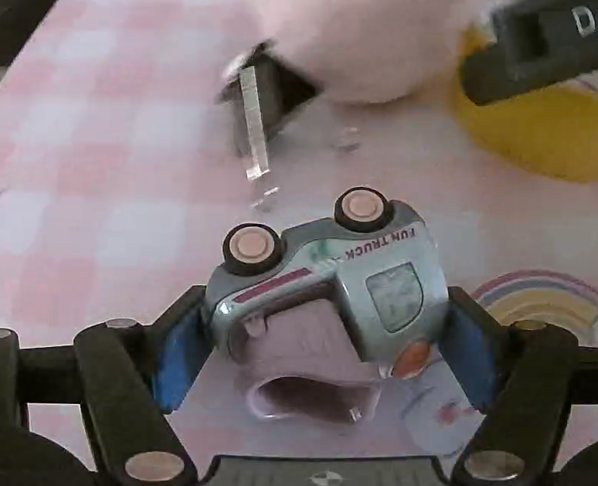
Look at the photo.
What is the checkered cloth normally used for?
covering a table

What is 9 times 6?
54

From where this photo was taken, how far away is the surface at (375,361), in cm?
~12.2 centimetres.

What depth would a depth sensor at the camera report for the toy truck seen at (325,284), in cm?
~12.2 centimetres.

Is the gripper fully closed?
no, it's partly open

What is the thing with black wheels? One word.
truck

